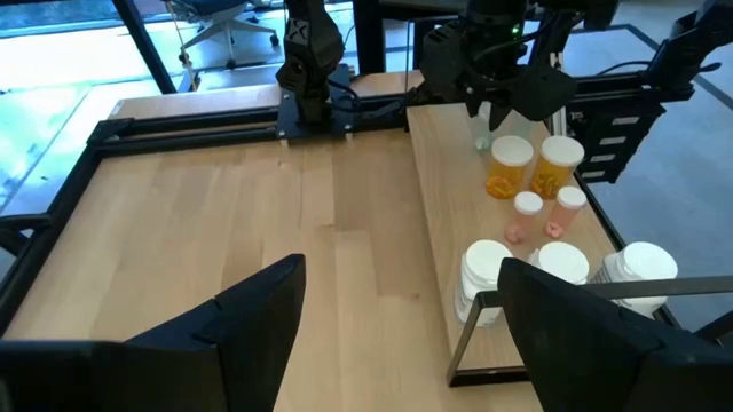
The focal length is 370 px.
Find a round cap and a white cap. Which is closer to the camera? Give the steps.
Round cap: at (512, 152), depth ~ 41.5 cm
White cap: at (570, 196), depth ~ 37.3 cm
Comparison: 37.3 < 41.5
Answer: white cap
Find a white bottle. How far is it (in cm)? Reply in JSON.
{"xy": [643, 262], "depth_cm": 29.7}
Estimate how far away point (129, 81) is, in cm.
242.8
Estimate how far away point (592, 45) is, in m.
2.204
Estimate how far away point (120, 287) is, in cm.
45.3
